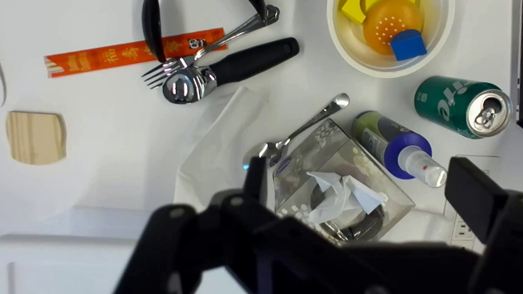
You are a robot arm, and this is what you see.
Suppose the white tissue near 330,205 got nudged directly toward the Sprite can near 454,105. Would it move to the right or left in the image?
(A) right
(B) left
A
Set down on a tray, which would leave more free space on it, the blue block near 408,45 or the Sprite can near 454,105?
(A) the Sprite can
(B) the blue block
B
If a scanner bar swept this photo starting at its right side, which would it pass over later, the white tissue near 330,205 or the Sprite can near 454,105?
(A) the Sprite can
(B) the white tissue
B
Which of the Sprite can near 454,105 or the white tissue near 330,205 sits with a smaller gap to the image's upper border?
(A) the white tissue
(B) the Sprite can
B
